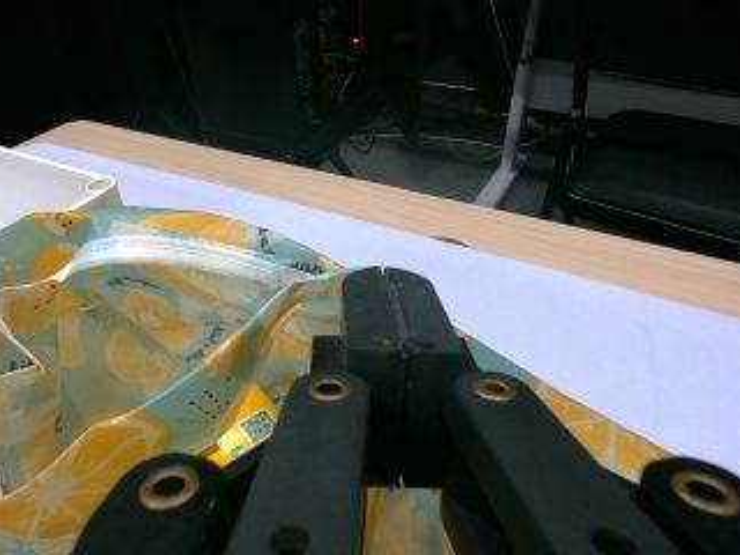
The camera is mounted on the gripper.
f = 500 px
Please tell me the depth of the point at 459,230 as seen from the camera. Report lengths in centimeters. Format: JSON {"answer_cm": 43.8}
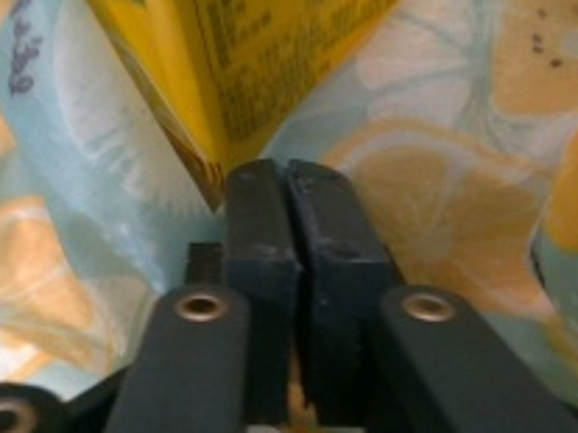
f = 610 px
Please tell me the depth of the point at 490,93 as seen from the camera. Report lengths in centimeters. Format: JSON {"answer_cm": 13.1}
